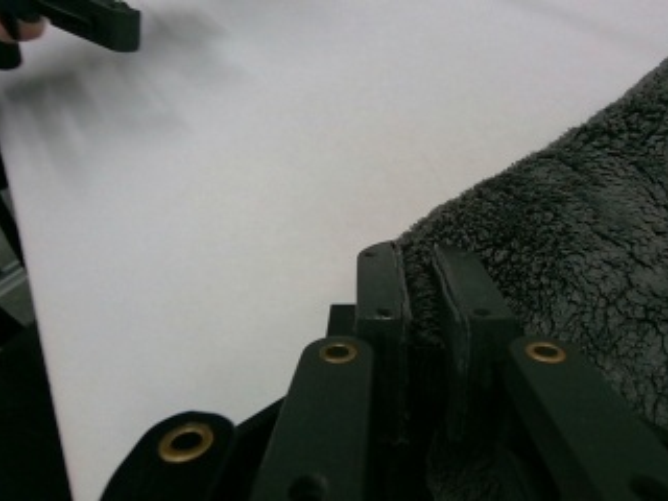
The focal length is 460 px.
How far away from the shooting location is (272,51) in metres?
0.275

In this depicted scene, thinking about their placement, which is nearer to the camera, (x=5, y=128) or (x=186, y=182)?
(x=186, y=182)

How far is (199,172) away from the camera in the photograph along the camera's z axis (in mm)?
229

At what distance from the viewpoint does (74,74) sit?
333mm

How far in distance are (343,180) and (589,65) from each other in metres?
0.120

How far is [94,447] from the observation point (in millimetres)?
159

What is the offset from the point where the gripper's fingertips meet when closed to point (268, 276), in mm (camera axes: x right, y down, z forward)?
(-44, 4, 67)

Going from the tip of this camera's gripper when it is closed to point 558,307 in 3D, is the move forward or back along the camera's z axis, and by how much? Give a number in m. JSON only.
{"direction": "back", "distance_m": 0.019}

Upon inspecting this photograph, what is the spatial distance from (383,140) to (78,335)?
0.150m

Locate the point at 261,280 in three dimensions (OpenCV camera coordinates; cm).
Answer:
(-2.7, 1.2, 17.8)

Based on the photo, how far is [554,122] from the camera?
0.179 metres

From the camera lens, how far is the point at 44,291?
8.31 inches

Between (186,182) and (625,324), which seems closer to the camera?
(625,324)

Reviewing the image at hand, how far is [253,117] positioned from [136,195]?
0.230ft

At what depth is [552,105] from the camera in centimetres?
18.4

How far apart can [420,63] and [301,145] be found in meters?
0.074

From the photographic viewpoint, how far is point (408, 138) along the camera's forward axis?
0.651 feet

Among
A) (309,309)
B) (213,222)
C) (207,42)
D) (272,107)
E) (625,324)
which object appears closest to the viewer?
(625,324)

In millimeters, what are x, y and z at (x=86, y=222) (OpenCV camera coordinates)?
(-120, -14, 231)

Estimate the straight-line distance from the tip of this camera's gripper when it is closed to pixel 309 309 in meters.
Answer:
0.061

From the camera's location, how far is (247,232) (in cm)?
19.5

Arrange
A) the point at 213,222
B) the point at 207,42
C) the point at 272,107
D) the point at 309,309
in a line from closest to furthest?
the point at 309,309 → the point at 213,222 → the point at 272,107 → the point at 207,42

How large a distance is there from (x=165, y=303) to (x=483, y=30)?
0.201 metres

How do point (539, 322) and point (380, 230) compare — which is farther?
point (380, 230)

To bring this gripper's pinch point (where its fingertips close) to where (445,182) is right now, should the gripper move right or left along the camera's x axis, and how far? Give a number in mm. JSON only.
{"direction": "right", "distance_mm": 26}

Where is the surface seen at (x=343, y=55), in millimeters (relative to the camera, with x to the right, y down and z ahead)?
(6, -108, 250)

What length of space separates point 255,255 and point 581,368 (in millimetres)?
142
